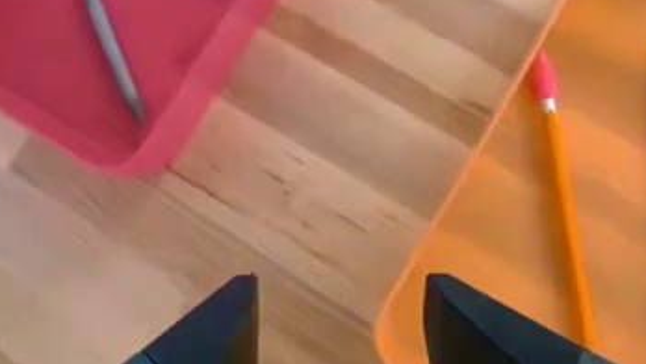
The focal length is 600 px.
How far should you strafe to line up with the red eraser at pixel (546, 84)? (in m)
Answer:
right 0.118 m
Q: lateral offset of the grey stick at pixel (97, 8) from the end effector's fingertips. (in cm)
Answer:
left 11.6 cm
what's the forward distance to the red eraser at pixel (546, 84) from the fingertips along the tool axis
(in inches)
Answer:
8.4 in
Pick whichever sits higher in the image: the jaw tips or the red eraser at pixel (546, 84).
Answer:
the red eraser at pixel (546, 84)
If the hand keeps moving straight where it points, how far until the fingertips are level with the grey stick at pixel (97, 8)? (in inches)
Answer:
9.4 in
